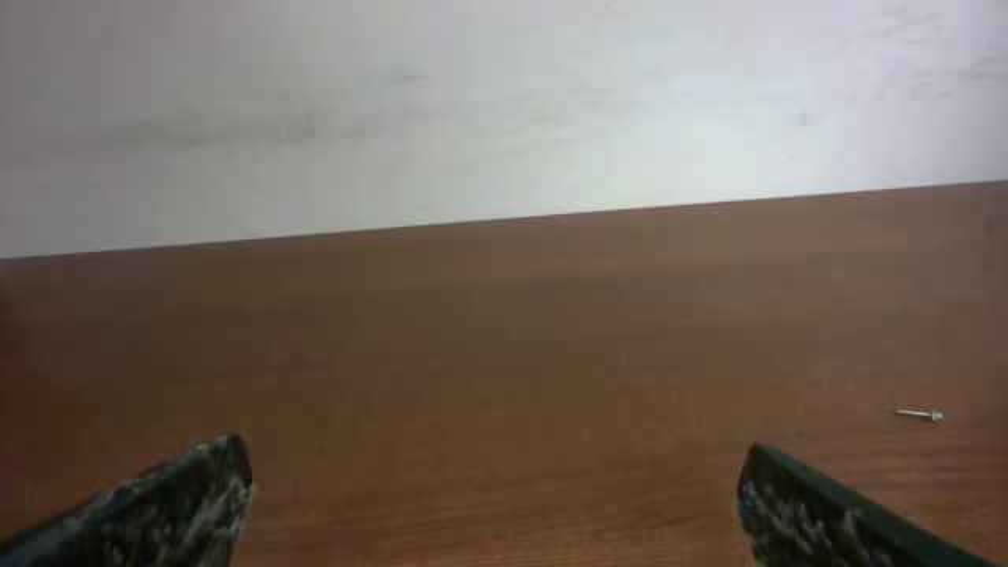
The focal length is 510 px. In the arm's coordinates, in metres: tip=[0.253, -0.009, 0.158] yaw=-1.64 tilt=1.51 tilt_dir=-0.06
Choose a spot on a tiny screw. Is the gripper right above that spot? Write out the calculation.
Tiny screw: at (933, 416)
Where the gripper would land: below the image
Error right in the image ≈ 0.258 m
Error up in the image ≈ 0.171 m
Image right, in the arm's axes = (cos(yaw), sin(yaw)) = (cos(-1.64), sin(-1.64)) = (-0.069, -0.998)
Image up, in the arm's axes = (-sin(yaw), cos(yaw)) = (0.998, -0.069)
Move = error right × image right + error up × image up = 0.258 × (-0.069, -0.998) + 0.171 × (0.998, -0.069) = (0.153, -0.269) m
Target = tip + move = (0.253, -0.009) + (0.153, -0.269) = (0.406, -0.278) m
Length of the move = √(0.153² + (-0.269)²) = 0.309 m
Lined up (within 0.02 m)? 0.309 ≥ 0.02, so no
